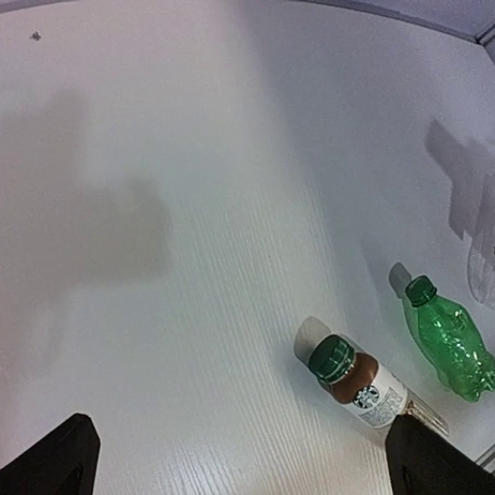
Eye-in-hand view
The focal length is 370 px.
Operator: Measuring x from the photo's centre, increasing to the left, is the green bottle at (444,331)'s horizontal error positive or negative?
Robot: negative
Operator: In a horizontally flipped copy of this photo, which side of the green bottle at (444,331) would the small dark green plastic cap at (332,358) be on: left or right?
Robot: right
Operator: If a hand at the photo's centre retreats from the small dark green plastic cap at (332,358), does it go left or right?
Robot: left
